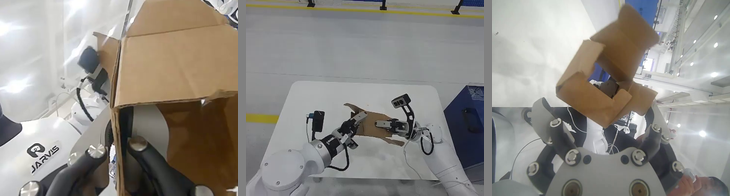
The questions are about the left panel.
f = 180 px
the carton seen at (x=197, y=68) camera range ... 4 inches.
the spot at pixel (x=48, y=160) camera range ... 14 inches.
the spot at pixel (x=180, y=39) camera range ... 5 inches.
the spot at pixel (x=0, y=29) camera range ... 130 inches.
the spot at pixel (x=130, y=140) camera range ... 4 inches.
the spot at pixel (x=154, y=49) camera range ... 5 inches.
